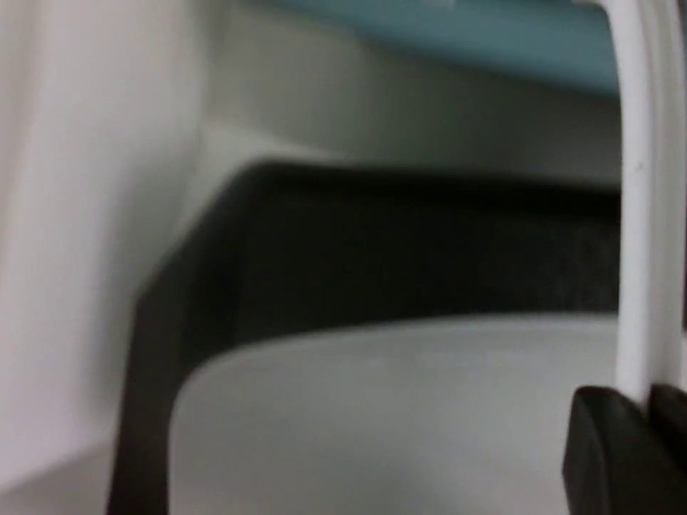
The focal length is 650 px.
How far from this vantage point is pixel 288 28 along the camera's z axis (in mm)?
304

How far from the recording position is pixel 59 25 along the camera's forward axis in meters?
0.226

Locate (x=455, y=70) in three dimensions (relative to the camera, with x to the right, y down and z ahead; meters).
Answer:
(0.048, -0.080, 0.277)

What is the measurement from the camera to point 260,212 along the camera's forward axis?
294mm

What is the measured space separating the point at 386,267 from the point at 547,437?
0.307 feet

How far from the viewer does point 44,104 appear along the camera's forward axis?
0.230 meters

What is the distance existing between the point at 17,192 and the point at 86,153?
3.3cm

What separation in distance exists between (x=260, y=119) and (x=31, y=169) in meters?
0.105

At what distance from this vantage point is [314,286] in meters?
0.282

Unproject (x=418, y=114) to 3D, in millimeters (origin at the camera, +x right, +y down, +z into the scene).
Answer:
(33, -62, 280)

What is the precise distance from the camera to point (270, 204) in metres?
0.292

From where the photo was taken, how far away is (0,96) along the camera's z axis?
21.3 cm

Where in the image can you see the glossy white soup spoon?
[650, 215]

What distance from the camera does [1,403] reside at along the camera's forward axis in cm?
24.2
